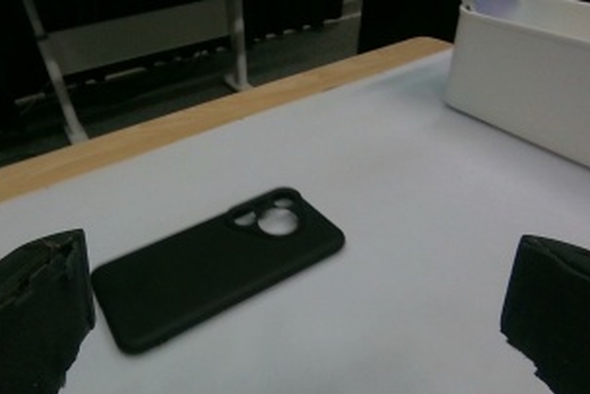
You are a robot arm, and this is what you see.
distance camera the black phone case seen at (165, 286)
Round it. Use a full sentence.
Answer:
The black phone case seen at (165, 286) is at a depth of 27 centimetres.
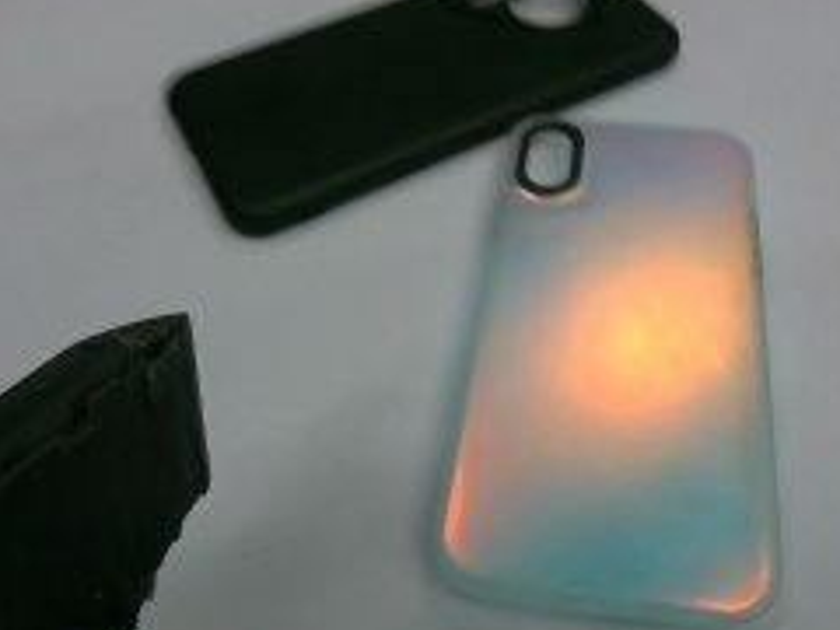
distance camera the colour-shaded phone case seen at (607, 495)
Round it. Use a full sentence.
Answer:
The colour-shaded phone case seen at (607, 495) is at a depth of 18 centimetres.
